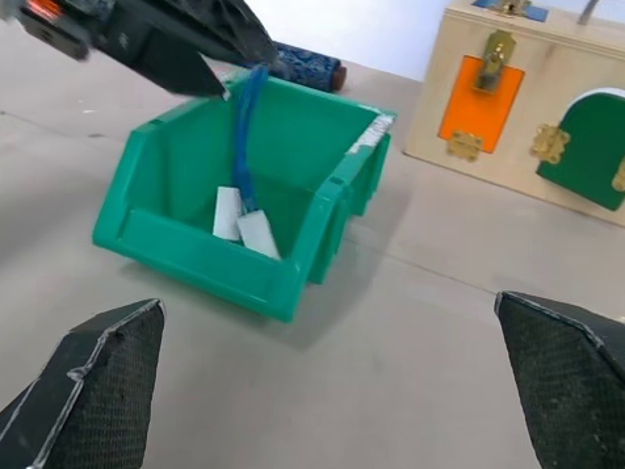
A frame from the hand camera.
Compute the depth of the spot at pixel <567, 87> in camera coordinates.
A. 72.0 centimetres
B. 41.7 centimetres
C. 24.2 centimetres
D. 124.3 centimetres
B

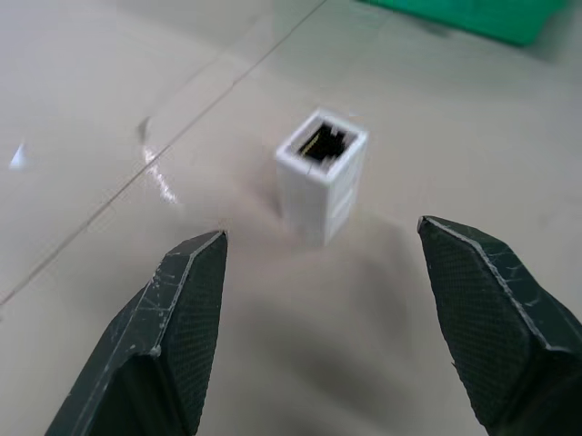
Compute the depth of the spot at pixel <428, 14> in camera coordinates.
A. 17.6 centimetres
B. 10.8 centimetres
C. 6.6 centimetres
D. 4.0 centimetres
A

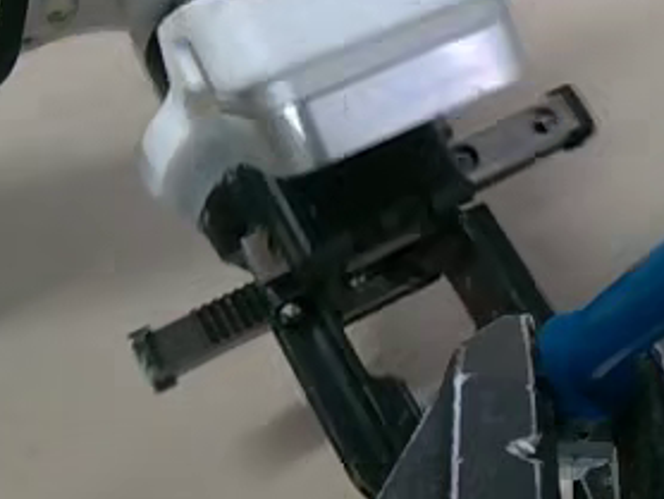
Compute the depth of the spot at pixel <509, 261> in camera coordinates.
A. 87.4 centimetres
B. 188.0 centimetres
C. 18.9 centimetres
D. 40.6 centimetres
C

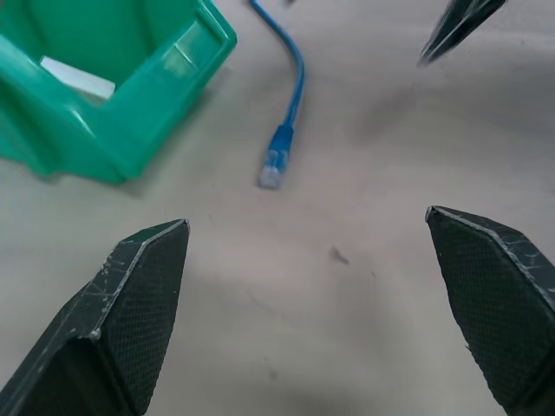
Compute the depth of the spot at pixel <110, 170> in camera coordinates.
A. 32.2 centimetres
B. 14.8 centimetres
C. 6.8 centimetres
B

